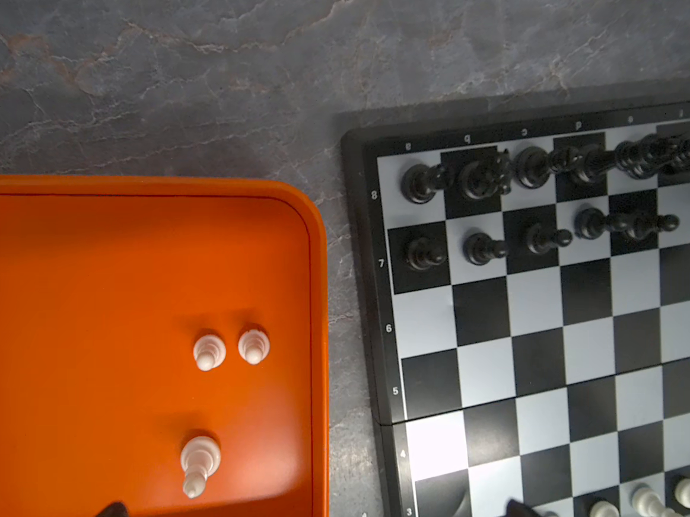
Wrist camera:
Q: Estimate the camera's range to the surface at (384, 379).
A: 20.4 cm
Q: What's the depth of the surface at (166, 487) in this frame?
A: 19.2 cm
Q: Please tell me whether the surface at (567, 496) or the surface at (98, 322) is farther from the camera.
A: The surface at (567, 496)
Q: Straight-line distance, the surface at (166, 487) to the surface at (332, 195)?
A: 16.6 cm
